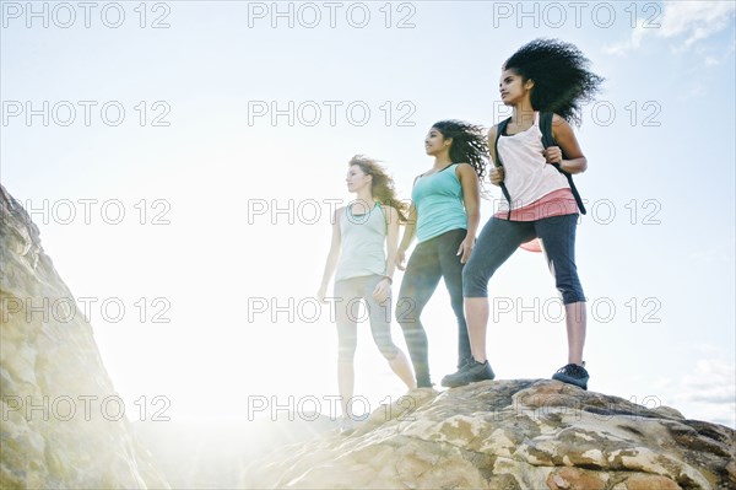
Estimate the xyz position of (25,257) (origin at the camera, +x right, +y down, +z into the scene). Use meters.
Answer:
(-1.80, 0.06, 2.96)

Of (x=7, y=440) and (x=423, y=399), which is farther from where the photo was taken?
(x=423, y=399)

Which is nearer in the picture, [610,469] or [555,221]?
[610,469]

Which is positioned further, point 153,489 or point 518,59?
point 518,59

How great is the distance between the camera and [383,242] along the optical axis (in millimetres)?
5766

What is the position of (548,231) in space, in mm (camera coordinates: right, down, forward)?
(1367, -102, 4246)

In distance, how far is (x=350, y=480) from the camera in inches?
126

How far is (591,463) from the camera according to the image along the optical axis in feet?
9.97

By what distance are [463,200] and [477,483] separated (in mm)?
2826

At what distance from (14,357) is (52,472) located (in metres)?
0.53

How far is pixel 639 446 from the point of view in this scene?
3.10 m

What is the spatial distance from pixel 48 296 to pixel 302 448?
2731 mm

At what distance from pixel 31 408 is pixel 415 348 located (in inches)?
130

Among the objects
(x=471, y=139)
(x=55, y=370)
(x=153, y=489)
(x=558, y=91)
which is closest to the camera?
(x=55, y=370)

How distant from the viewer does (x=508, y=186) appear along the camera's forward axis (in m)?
4.49

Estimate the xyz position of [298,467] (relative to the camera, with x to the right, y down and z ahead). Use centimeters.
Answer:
(-48, 155, 392)

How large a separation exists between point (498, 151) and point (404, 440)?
2.44m

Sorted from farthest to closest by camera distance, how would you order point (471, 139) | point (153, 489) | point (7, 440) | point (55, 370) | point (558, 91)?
point (471, 139)
point (558, 91)
point (153, 489)
point (55, 370)
point (7, 440)

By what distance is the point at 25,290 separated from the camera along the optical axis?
2764 mm

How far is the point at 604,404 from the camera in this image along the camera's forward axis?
380 centimetres

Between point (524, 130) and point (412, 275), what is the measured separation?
64.2 inches

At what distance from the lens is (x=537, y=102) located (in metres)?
4.76

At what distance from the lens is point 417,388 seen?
4645 mm
